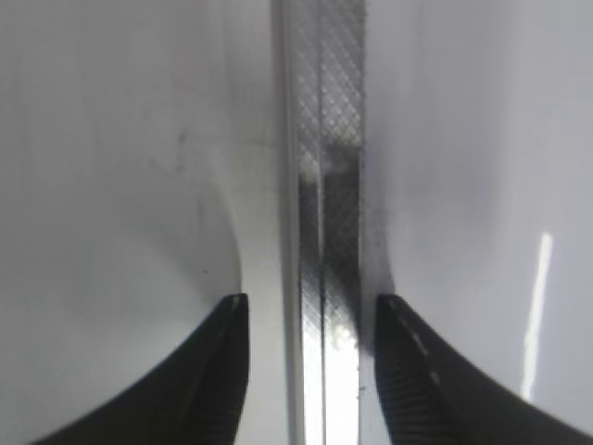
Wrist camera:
How far would my fingertips travel in a straight line to get to the frame rail at column 326, row 185? [centimetres]
Something like 3.8 centimetres.
